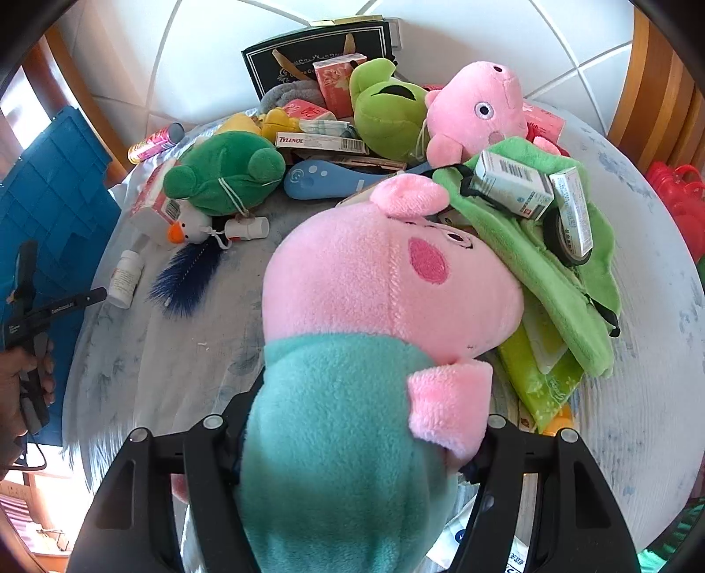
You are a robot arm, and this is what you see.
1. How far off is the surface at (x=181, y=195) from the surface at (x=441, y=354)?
About 28.1 centimeters
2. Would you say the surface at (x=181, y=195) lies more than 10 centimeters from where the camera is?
Yes
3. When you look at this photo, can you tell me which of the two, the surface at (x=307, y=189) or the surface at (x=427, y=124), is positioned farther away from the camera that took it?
The surface at (x=307, y=189)
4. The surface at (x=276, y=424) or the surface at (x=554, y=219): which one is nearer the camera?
The surface at (x=276, y=424)
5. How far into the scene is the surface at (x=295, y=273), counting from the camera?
About 8.3 centimeters
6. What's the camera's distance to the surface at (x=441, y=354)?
About 7.7 centimeters
